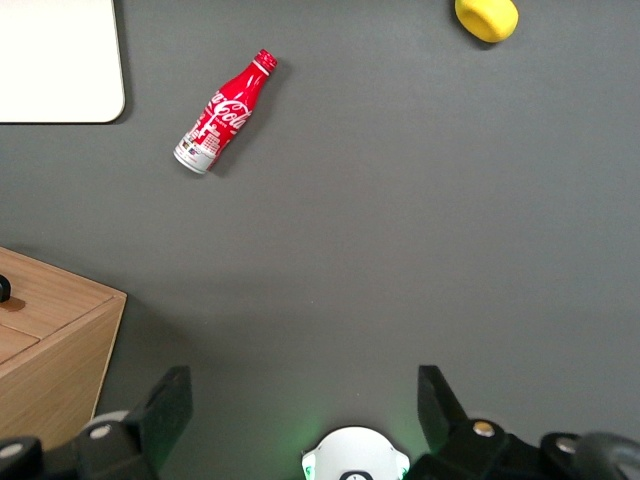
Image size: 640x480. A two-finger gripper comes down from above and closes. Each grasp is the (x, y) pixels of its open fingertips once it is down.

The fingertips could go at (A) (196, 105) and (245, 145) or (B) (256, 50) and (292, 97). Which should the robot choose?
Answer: A

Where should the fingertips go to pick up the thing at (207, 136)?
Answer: [[210, 95], [249, 130]]

